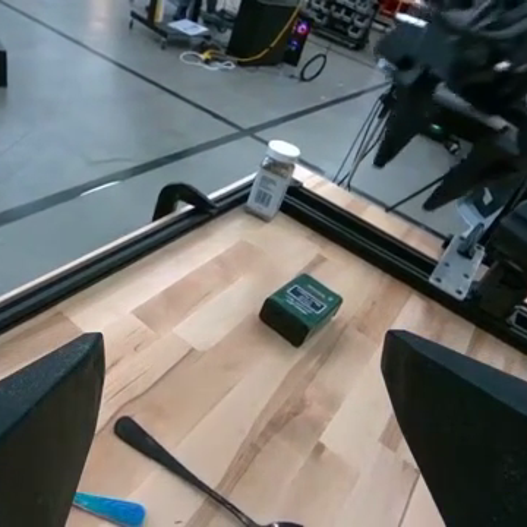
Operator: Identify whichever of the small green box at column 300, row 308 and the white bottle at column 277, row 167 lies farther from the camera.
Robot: white bottle
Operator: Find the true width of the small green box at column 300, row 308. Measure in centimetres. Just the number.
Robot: 6
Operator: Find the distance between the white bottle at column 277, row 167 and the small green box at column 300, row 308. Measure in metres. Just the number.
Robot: 0.23
